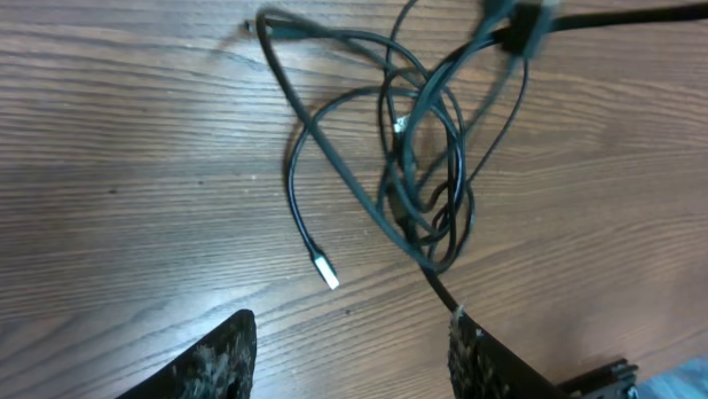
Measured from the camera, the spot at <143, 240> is 0.234 m away.
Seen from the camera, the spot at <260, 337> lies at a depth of 0.282 m.
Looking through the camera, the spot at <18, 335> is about 0.219 m away.
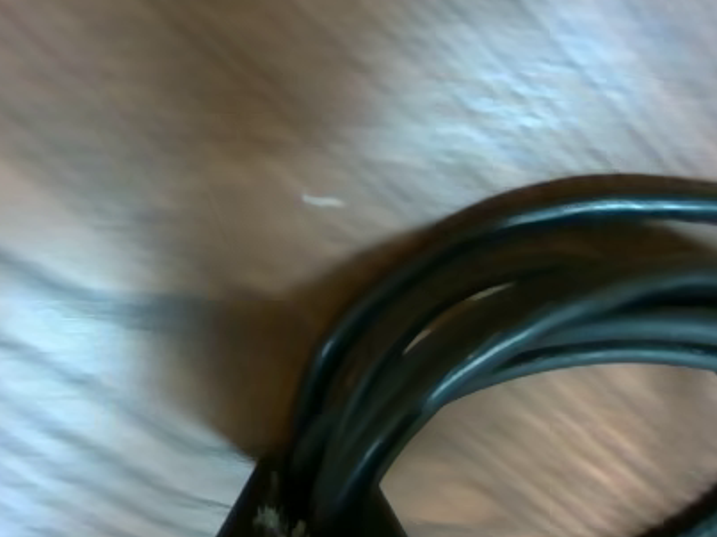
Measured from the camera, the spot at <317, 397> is 0.089 m away.
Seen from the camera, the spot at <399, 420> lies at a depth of 0.080 m.
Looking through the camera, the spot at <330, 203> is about 0.083 m away.
